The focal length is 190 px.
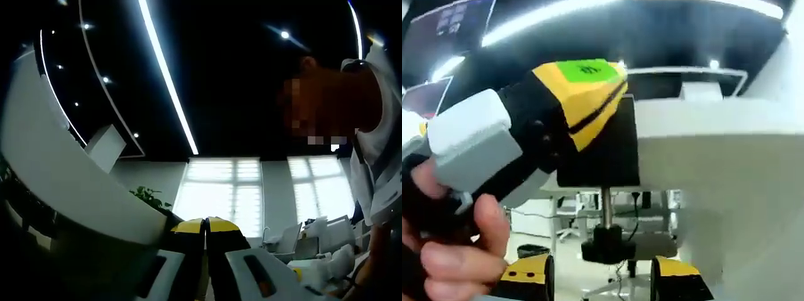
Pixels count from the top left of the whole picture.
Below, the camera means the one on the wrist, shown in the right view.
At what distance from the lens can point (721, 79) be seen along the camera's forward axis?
3.119 m

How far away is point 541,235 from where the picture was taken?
8.829 feet

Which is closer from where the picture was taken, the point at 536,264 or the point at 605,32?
the point at 536,264

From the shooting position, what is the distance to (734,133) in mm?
98

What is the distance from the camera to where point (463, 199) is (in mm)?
61

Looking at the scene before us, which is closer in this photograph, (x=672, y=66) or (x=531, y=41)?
(x=531, y=41)

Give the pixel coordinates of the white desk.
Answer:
(738,158)

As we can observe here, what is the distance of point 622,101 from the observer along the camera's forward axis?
0.115 m

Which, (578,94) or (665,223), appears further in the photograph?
(665,223)

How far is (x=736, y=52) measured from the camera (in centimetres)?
241.6

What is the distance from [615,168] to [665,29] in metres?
3.031

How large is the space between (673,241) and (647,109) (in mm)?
979

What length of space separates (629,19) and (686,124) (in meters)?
2.839

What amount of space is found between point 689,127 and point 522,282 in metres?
0.123

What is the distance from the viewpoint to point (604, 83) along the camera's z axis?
0.275ft

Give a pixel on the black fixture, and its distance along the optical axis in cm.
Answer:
[609, 153], 11.0 cm

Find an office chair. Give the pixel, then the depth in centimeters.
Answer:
(654, 246), 85.1 centimeters

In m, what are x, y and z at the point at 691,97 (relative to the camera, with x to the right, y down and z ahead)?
(1.628, -1.015, 3.137)

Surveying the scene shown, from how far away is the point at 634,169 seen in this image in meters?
0.105

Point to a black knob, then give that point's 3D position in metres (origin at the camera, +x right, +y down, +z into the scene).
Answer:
(607, 246), at (0.003, 0.058, 0.103)

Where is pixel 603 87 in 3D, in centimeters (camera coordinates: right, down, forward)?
(0.0, -3.0, 8.4)
